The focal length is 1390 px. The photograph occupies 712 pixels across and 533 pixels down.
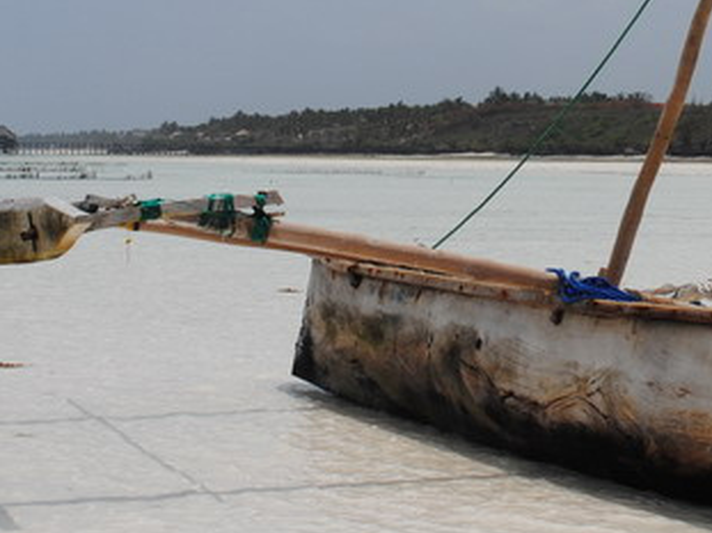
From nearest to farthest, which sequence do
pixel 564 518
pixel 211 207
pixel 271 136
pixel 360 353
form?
pixel 564 518, pixel 211 207, pixel 360 353, pixel 271 136

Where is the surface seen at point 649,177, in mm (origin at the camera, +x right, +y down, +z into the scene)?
(1618, -486, 7587)

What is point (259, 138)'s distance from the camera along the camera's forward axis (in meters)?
74.5

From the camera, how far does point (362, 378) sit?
768cm

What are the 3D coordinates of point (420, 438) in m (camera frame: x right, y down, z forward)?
(0.32, 0.85, 7.03)

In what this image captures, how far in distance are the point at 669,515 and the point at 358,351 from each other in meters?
2.59

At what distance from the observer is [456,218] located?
2096 centimetres

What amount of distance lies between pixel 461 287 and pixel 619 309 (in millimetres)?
1260

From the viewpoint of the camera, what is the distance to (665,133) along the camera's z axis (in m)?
7.75

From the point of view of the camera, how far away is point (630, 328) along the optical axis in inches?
222

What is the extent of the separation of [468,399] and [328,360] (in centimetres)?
142

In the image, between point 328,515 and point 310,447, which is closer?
point 328,515

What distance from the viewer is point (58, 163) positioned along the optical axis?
55.3 metres

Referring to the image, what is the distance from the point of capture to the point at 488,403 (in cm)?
657

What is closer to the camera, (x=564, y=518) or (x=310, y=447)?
(x=564, y=518)

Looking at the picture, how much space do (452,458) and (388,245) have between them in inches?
40.7

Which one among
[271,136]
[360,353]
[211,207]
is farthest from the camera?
[271,136]

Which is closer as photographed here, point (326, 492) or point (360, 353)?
point (326, 492)

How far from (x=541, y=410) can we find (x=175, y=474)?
1603 mm

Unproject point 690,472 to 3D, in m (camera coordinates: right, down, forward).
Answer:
(1.33, 0.82, 5.51)

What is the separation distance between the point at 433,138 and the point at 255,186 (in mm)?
26520

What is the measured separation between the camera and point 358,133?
6586 centimetres

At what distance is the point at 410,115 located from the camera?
219 feet
